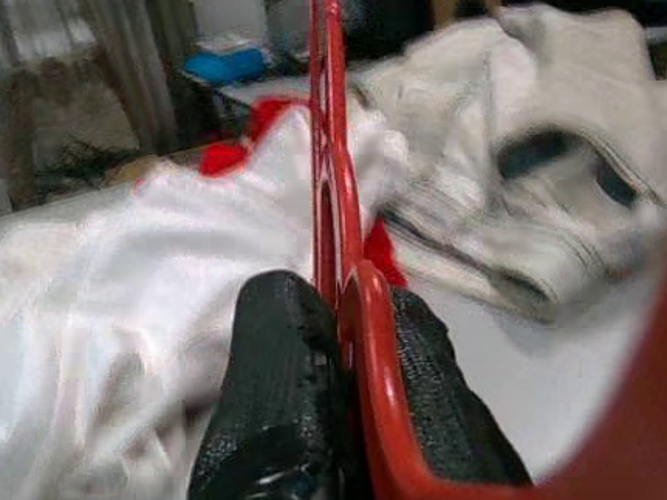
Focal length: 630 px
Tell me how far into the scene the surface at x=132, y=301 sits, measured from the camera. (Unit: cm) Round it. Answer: 31 cm
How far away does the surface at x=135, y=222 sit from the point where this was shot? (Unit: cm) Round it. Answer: 35 cm
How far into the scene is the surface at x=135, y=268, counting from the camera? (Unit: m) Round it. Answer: 0.33 m
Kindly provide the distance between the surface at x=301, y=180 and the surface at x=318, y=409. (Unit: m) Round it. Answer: 0.35 m
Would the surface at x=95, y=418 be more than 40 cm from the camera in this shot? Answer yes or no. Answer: No
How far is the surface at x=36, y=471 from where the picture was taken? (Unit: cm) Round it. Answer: 23 cm
